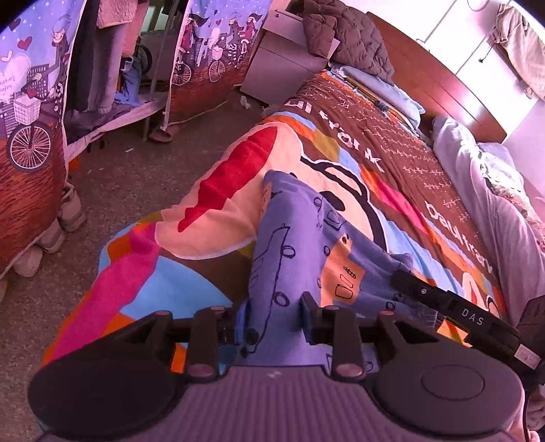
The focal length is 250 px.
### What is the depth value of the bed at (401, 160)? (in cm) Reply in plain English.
I'd estimate 73.6 centimetres.

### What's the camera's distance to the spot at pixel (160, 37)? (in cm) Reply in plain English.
Close to 71.8 centimetres.

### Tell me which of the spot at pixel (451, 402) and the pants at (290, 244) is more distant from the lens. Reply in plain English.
The pants at (290, 244) lies farther out.

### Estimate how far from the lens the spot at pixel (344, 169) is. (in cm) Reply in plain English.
Roughly 45.9 centimetres from the viewpoint.

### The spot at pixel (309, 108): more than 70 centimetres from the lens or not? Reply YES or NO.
NO.

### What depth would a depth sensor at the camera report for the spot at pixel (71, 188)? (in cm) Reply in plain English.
Somewhere near 51.5 centimetres.

